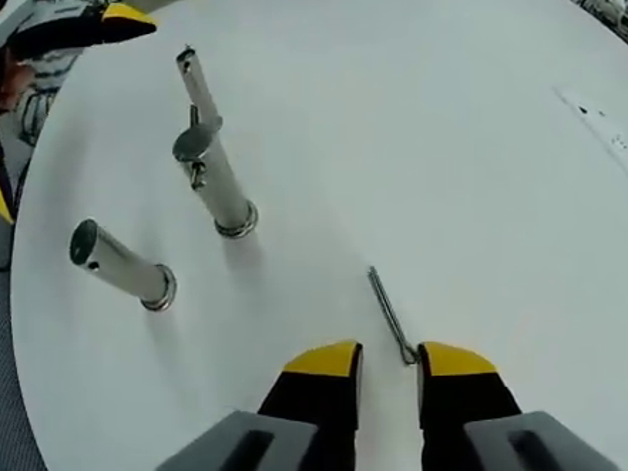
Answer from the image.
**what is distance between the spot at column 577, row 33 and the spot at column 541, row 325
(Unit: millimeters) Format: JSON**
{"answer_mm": 576}

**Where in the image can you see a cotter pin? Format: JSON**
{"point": [390, 312]}

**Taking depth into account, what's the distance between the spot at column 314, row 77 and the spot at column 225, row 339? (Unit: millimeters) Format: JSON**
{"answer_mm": 203}

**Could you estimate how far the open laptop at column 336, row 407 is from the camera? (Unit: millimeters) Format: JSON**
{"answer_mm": null}

